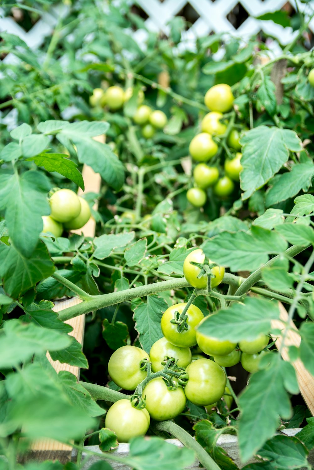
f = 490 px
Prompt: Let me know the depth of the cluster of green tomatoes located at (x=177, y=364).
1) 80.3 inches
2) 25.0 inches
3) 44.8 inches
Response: 2

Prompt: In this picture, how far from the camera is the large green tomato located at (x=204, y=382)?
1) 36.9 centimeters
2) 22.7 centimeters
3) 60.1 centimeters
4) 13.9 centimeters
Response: 3

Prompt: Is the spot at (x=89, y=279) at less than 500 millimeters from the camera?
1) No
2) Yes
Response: 1

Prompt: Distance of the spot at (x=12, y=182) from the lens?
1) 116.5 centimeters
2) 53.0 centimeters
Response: 2

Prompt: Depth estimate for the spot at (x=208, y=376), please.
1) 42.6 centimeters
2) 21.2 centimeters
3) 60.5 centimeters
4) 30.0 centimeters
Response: 3

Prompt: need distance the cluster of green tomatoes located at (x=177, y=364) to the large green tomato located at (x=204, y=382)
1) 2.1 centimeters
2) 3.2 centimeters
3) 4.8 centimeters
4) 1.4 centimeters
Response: 3

